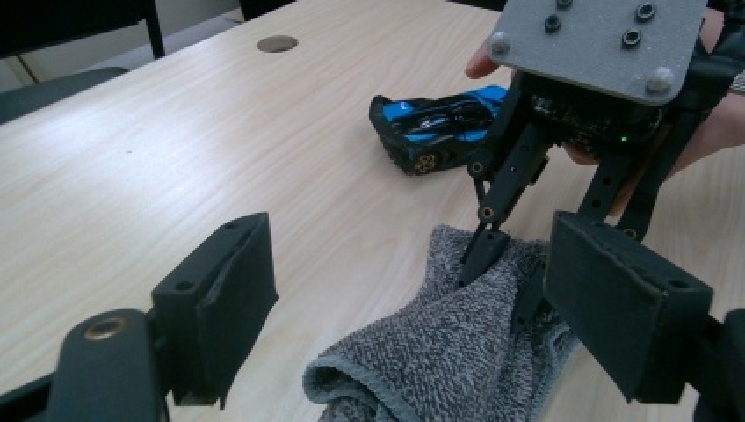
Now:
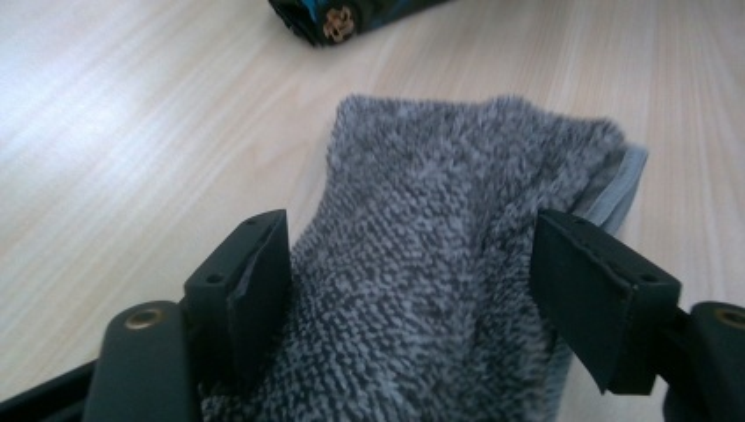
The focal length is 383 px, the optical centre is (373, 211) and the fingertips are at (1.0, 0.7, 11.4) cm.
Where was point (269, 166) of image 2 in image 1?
[371, 250]
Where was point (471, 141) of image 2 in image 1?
[518, 265]
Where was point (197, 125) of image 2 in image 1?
[324, 213]
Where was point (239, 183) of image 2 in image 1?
[349, 259]
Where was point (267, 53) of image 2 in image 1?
[374, 171]
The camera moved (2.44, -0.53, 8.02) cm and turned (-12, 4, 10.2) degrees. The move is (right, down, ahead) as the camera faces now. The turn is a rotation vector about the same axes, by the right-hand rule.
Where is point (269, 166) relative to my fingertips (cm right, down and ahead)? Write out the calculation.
Match in image 1: (371, 250)
Lens distortion: small
With the camera's turn undone = (371, 250) rotated by (12, -4, -10.2) degrees = (344, 172)
Parallax in x = 344 - 269 = 75 px
Pixels from centre = 344 - 373 = -29 px
Depth = (focal length * move right - pixels from centre * move ahead) / parallax = (383 * 2.44 - (-29) * 8.02) / 75 = (934.52 - (-232.58)) / 75 = 1167.1 / 75 = 15.6 cm
Right of the camera = (x - centre x) * depth / focal length = (269 - 373) * 15.6 / 383 = -4.2 cm
Down from the camera = (y - centre y) * depth / focal length = (166 - 211) * 15.6 / 383 = -1.8 cm
From the fingertips = (right, down, depth) - fingertips = (-4.2, -1.8, 15.6) - (1.0, 0.7, 11.4) = (-5.2, -2.5, 4.2) cm
Between the fingers? no
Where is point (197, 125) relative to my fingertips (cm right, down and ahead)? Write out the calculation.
Match in image 1: (324, 213)
Lens distortion: small
With the camera's turn undone = (324, 213) rotated by (12, -4, -10.2) degrees = (289, 143)
Parallax in x = 289 - 197 = 92 px
Pixels from centre = 289 - 373 = -84 px
Depth = (focal length * move right - pixels from centre * move ahead) / parallax = (383 * 2.44 - (-84) * 8.02) / 92 = (934.52 - (-673.68)) / 92 = 1608.2 / 92 = 17.5 cm
Right of the camera = (x - centre x) * depth / focal length = (197 - 373) * 17.5 / 383 = -8.0 cm
Down from the camera = (y - centre y) * depth / focal length = (125 - 211) * 17.5 / 383 = -3.9 cm
From the fingertips = (right, down, depth) - fingertips = (-8.0, -3.9, 17.5) - (1.0, 0.7, 11.4) = (-9.0, -4.6, 6.1) cm
Between the fingers? no
